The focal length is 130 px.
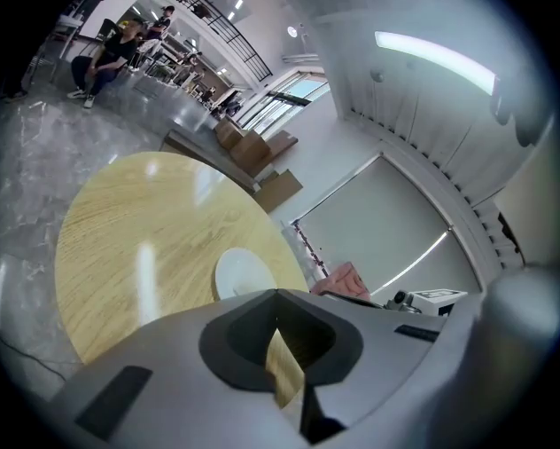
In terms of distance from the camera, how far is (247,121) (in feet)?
13.615

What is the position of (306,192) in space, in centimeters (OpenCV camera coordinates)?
(45.1, -54.3, 225.3)

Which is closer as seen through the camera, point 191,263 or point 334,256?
point 191,263

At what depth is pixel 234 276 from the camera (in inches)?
7.99

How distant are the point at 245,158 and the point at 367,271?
9.072 ft

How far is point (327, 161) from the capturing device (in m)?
2.170

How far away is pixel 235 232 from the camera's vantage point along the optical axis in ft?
0.978

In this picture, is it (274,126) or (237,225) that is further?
(274,126)

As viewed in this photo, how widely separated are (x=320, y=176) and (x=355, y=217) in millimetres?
913

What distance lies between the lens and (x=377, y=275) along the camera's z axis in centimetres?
162.5

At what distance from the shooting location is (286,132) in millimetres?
2479

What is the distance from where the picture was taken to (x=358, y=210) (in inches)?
75.64

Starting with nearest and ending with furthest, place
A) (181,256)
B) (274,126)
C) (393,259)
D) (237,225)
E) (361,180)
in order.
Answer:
1. (181,256)
2. (237,225)
3. (393,259)
4. (361,180)
5. (274,126)

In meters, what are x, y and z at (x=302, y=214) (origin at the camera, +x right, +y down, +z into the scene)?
(0.386, -0.174, 2.266)

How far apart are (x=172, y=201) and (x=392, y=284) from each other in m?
2.387

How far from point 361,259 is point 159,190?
2210mm

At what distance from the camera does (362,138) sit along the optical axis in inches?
75.89

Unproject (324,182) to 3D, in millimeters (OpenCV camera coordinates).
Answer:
(753, -708, 2140)

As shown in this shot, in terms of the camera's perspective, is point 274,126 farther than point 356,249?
Yes

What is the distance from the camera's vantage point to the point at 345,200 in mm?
2038

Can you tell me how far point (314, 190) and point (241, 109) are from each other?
4.927m

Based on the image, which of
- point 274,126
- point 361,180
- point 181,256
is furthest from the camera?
point 274,126

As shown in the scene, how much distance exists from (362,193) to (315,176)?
85.3cm
